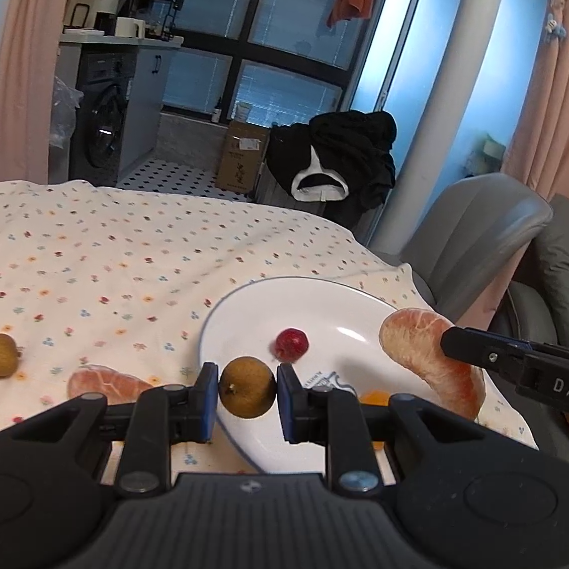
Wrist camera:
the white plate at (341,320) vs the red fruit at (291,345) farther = the white plate
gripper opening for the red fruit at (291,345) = 26 millimeters
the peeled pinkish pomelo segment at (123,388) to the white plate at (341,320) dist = 187 millimeters
